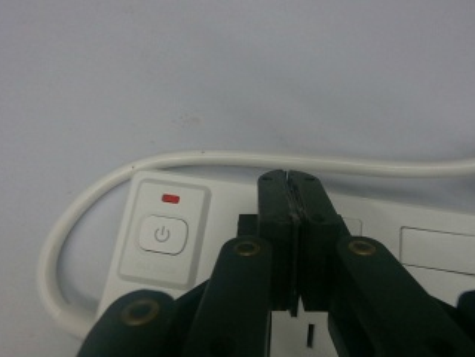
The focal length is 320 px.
Input: If I push the power button at 162,232 from its left side, will it move away from the centre or toward the centre of the photo?
A) away from the centre
B) toward the centre
Output: B
Input: If a sideways scanning beam hits the power button at 162,232 after the white power strip, is it travelling toward the left or right?
A) left
B) right
Output: A
